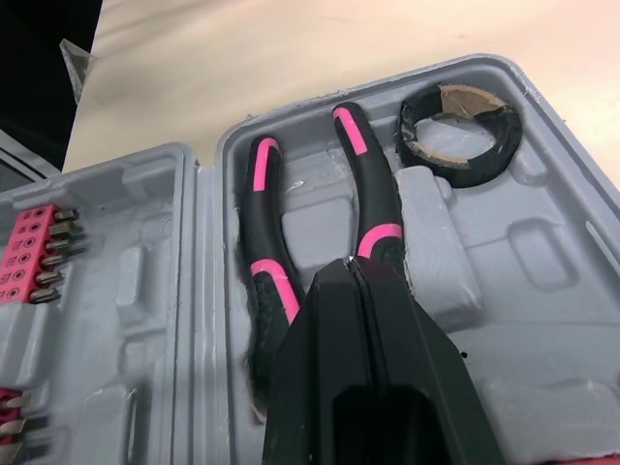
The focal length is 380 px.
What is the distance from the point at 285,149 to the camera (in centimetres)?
16.5

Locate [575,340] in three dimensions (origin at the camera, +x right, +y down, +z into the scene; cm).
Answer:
(6.9, 2.7, 9.8)

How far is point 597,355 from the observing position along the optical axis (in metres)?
0.096

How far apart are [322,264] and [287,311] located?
26mm

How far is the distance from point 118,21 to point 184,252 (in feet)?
0.847

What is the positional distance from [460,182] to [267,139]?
7.7 centimetres

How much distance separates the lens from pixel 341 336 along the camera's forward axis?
6.4 cm

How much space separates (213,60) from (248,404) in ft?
0.670

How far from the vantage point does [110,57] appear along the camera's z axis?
0.265 m

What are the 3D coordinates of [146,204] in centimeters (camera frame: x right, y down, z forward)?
(-7.2, -1.3, 16.4)

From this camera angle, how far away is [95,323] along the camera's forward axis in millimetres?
138

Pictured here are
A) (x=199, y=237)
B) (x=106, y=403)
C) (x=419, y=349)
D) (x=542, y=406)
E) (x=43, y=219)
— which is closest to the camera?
(x=419, y=349)

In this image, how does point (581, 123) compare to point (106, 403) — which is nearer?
point (106, 403)

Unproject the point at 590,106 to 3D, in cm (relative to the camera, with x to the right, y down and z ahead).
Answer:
(11.2, -5.2, 15.2)

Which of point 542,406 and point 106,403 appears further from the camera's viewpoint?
point 106,403

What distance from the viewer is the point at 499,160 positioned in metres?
0.129

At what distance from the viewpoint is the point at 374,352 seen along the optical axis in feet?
0.205

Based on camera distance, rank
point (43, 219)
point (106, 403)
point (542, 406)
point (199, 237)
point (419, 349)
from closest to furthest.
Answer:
point (419, 349)
point (542, 406)
point (106, 403)
point (199, 237)
point (43, 219)

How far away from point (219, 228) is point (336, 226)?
0.137 feet

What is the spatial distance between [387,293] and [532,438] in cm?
5.3

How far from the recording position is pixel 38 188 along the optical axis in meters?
0.166

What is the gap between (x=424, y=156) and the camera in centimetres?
13.5
